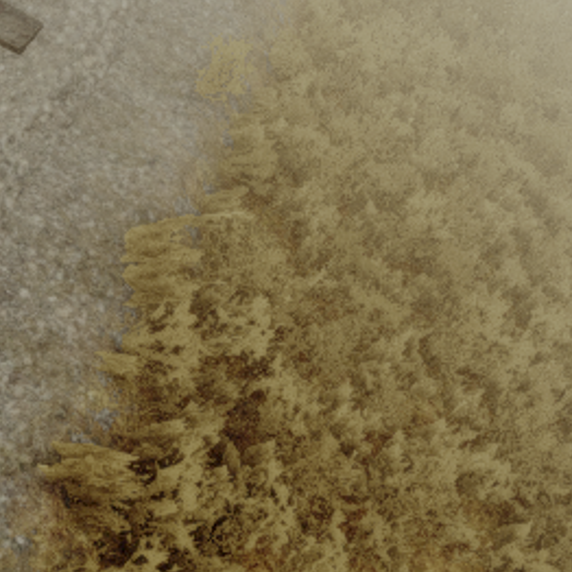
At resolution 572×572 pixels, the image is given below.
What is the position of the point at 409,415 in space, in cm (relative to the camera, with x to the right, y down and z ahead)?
(98, 107, 558)

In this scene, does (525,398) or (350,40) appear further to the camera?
(350,40)

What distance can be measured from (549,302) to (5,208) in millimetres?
5703

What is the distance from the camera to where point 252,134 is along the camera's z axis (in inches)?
260

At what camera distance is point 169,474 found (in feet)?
13.1

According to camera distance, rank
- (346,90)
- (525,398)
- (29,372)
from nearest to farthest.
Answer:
(29,372), (525,398), (346,90)

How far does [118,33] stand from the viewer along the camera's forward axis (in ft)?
20.9

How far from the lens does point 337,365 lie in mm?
5997

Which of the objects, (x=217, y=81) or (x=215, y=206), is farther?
(x=217, y=81)

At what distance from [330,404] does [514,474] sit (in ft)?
5.22

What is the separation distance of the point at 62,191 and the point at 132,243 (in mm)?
642

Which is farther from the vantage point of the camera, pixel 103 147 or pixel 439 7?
pixel 439 7

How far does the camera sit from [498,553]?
17.2 ft

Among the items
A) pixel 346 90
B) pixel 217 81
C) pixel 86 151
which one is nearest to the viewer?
pixel 86 151

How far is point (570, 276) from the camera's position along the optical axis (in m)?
7.77

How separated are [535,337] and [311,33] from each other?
14.9 feet

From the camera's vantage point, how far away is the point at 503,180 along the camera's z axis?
29.7 ft

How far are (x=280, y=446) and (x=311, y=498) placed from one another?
0.54 metres

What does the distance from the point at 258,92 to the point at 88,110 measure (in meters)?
2.14

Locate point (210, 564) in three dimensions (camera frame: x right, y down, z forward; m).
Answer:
(-0.48, 1.76, 4.20)

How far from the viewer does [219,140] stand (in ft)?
21.1

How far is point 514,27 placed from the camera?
35.5ft

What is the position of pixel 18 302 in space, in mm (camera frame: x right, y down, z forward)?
(-1703, 122, 4351)
